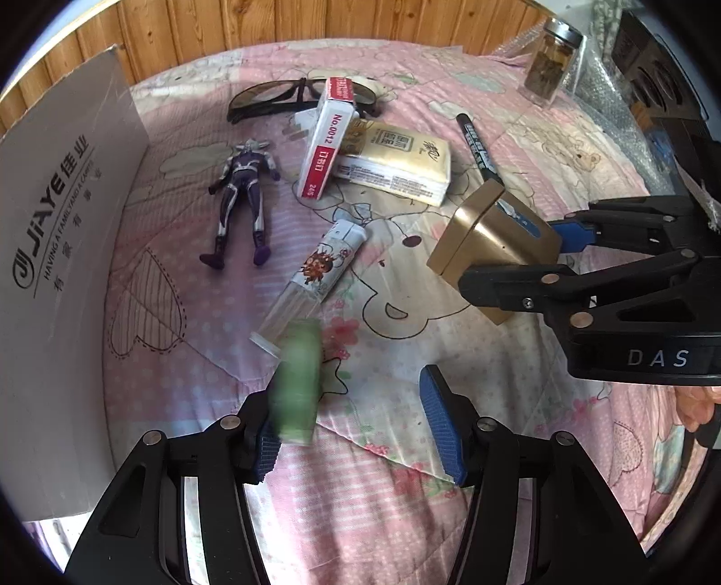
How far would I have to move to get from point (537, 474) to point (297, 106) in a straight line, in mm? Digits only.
292
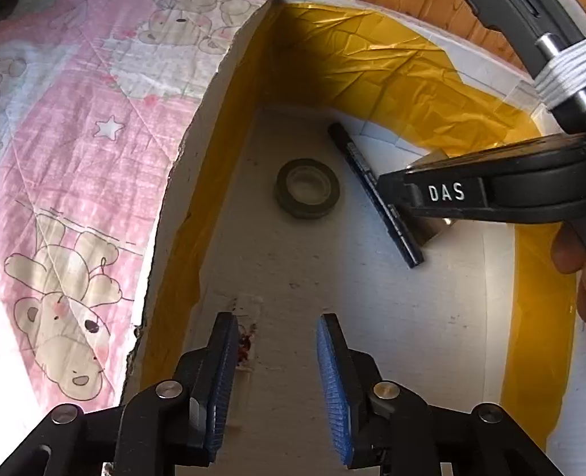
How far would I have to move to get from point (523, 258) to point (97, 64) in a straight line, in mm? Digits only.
416
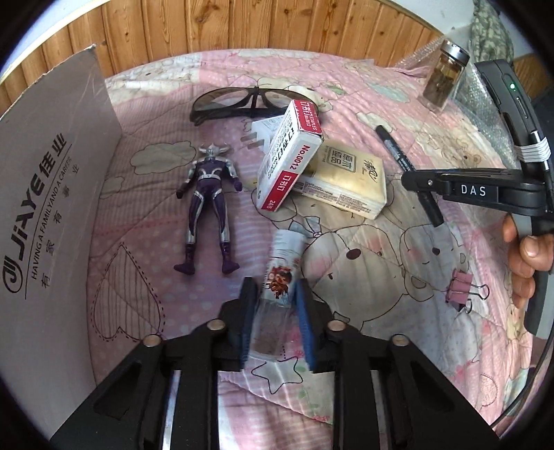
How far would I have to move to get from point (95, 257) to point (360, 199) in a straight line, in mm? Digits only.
200
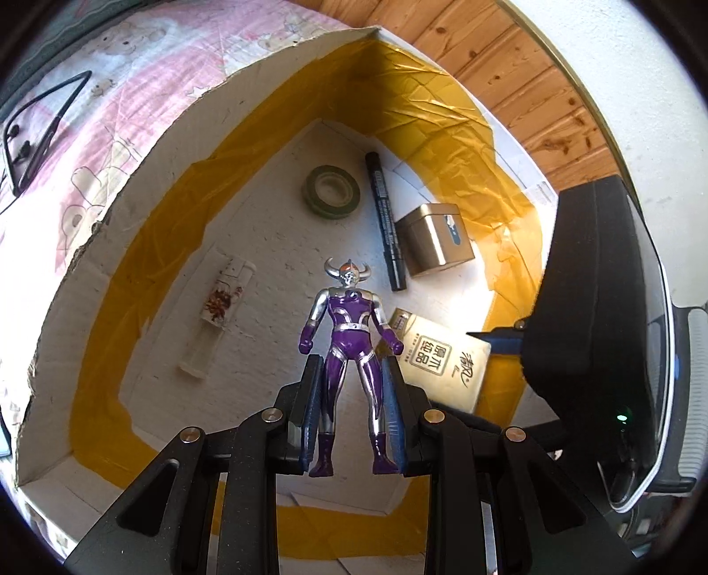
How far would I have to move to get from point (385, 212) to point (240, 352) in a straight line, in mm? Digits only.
158
